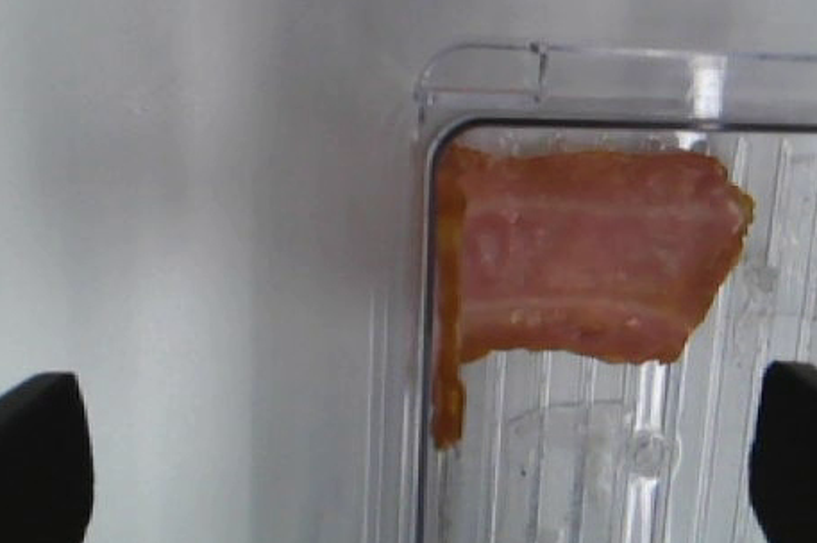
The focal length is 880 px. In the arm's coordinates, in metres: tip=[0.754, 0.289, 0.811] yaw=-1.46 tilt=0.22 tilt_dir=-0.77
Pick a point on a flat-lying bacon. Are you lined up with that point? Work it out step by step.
Flat-lying bacon: pixel (592, 254)
Going straight down, the gripper lands at: (354, 264)
Gap right in the picture ≈ 0.054 m
Gap up in the picture ≈ 0.002 m
Picture right, in the arm's axes = (cos(yaw), sin(yaw)) = (cos(-1.46), sin(-1.46)) = (0.111, -0.994)
Picture up, in the arm's axes = (-sin(yaw), cos(yaw)) = (0.994, 0.111)
Move = gap right × picture right + gap up × picture up = 0.054 × (0.111, -0.994) + 0.002 × (0.994, 0.111) = (0.008, -0.053) m
Goal = tip + move = (0.754, 0.289) + (0.008, -0.053) = (0.762, 0.236) m
Distance to move = √(0.008² + (-0.053)²) = 0.054 m
Lined up (within 0.02 m)? 0.054 ≥ 0.02, so no
